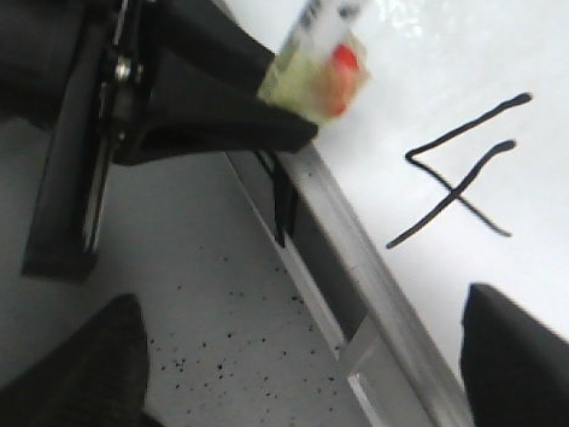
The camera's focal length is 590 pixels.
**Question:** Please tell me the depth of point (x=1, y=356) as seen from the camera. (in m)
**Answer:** 1.185 meters

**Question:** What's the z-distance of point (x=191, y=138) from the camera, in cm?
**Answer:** 20.8 centimeters

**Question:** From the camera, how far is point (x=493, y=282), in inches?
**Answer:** 9.7 inches

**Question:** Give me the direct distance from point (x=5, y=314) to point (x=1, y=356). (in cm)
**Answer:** 8.1 centimeters

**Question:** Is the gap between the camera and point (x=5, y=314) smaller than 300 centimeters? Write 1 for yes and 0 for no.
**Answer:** 1

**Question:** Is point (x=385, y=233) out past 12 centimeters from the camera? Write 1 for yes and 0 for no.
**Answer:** 1

